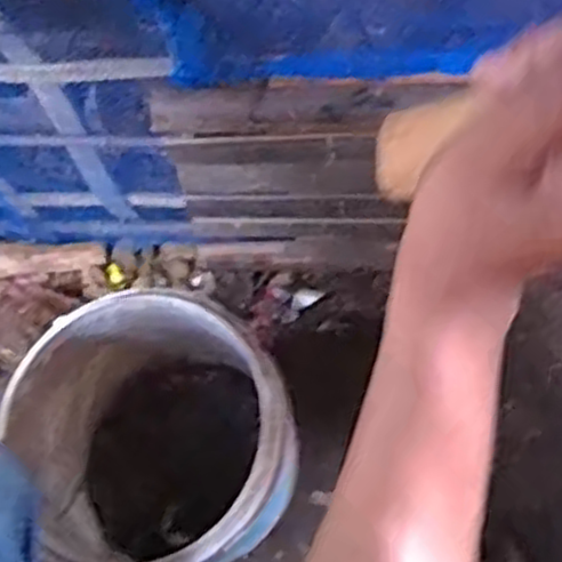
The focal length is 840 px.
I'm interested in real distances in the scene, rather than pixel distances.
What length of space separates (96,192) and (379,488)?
45.1 centimetres

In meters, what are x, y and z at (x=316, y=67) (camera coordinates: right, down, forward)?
(0.022, -0.132, 0.505)

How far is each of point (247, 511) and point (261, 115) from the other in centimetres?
25.1

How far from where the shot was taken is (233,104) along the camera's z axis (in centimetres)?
53.6

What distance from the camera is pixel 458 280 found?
0.908ft

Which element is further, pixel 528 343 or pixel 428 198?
pixel 528 343

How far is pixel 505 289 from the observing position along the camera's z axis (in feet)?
0.931

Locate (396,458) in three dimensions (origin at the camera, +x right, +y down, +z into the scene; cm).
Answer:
(4.3, 6.5, 31.4)

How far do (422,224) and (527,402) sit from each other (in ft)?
1.683

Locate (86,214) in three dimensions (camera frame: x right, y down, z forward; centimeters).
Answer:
(-16.9, -6.0, 74.1)

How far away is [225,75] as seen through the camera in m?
0.523

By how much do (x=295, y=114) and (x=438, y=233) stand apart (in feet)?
0.903

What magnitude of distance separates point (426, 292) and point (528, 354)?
0.501m

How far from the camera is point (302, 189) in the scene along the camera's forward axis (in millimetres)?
603

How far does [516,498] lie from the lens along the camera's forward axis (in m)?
0.722

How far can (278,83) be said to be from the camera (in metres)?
0.521

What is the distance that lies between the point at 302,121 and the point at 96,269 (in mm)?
360

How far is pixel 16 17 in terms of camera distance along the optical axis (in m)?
0.479

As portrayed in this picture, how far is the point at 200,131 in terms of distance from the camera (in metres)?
0.552
